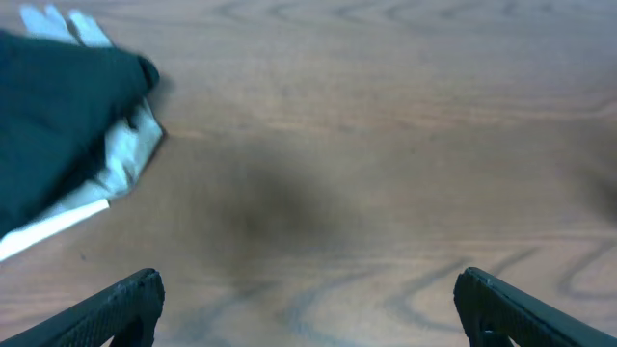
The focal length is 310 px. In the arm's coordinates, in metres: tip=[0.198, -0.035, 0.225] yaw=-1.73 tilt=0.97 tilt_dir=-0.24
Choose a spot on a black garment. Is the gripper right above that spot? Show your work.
Black garment: pixel (73, 87)
Spot straight below the gripper: (281, 327)
Error right in the image ~ -0.202 m
Error up in the image ~ 0.186 m
Image right, in the arm's axes = (cos(yaw), sin(yaw)) = (cos(-1.73), sin(-1.73)) = (-0.159, -0.987)
Image up, in the arm's axes = (-sin(yaw), cos(yaw)) = (0.987, -0.159)
Move = error right * image right + error up * image up = -0.202 * (-0.159, -0.987) + 0.186 * (0.987, -0.159) = (0.216, 0.170) m
Goal = tip + move = (0.198, -0.035) + (0.216, 0.170) = (0.414, 0.135) m
Distance to move = sqrt(0.216**2 + 0.170**2) = 0.275 m
Lined up (within 0.02 m)? 0.275 >= 0.02, so no
